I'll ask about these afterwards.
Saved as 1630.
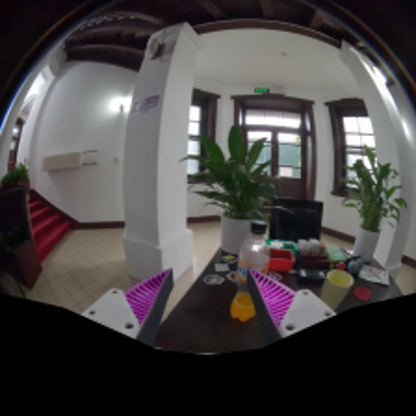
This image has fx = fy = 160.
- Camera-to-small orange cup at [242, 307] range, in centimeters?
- 30 cm
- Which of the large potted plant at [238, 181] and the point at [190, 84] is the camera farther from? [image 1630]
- The point at [190, 84]
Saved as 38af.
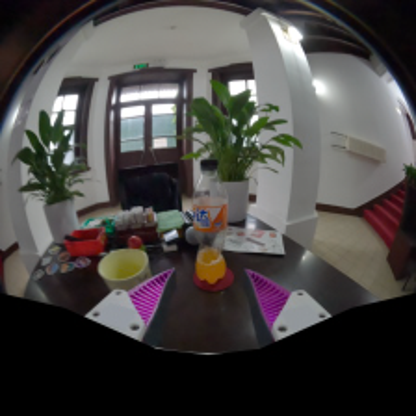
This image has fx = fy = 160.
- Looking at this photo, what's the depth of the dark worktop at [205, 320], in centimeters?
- 23 cm
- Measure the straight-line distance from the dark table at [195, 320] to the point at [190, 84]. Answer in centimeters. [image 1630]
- 191 cm
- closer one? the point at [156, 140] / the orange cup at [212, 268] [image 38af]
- The orange cup at [212, 268]
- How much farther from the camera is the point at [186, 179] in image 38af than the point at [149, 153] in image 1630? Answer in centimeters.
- 244 cm
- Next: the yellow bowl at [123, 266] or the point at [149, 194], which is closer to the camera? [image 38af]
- The yellow bowl at [123, 266]
